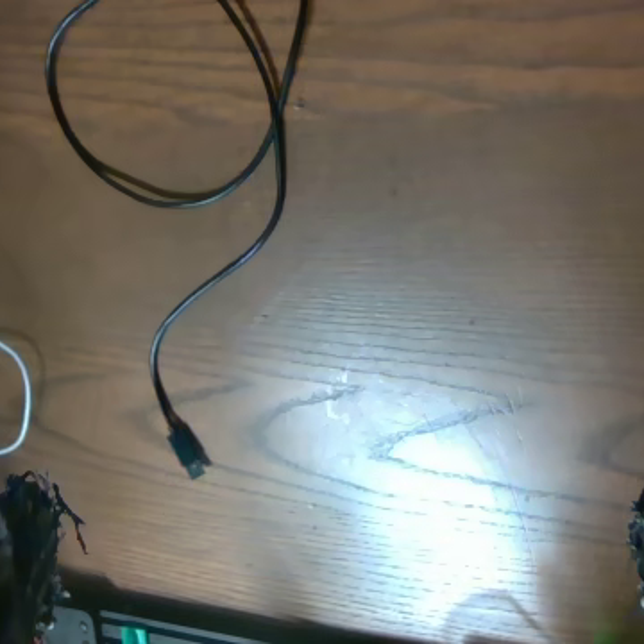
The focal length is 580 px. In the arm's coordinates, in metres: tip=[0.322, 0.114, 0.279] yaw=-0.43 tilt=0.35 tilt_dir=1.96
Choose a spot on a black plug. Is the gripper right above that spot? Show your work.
Black plug: pixel (183, 439)
Spot straight below the gripper: (450, 290)
Error right in the image ≈ -0.196 m
Error up in the image ≈ -0.122 m
Image right, in the arm's axes = (cos(yaw), sin(yaw)) = (cos(-0.43), sin(-0.43)) = (0.909, -0.417)
Image up, in the arm's axes = (-sin(yaw), cos(yaw)) = (0.417, 0.909)
Move = error right * image right + error up * image up = -0.196 * (0.909, -0.417) + (-0.122) * (0.417, 0.909) = (-0.229, -0.029) m
New position = tip + move = (0.322, 0.114) + (-0.229, -0.029) = (0.093, 0.085) m
Length of the move = sqrt((-0.229)^2 + (-0.029)^2) = 0.231 m
Lined up (within 0.02 m)? 0.231 >= 0.02, so no
